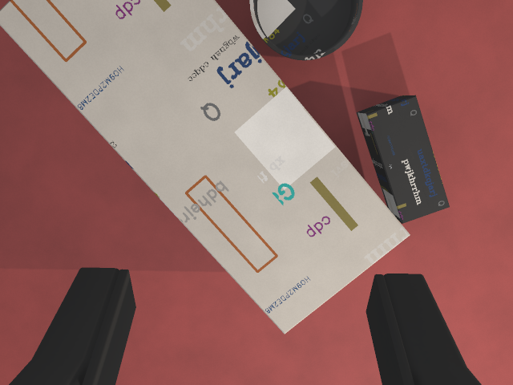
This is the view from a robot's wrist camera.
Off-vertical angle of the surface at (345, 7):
89 degrees
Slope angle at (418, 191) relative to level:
0 degrees
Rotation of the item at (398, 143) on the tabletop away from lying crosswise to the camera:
69 degrees
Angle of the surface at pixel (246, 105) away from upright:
90 degrees
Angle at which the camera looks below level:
79 degrees
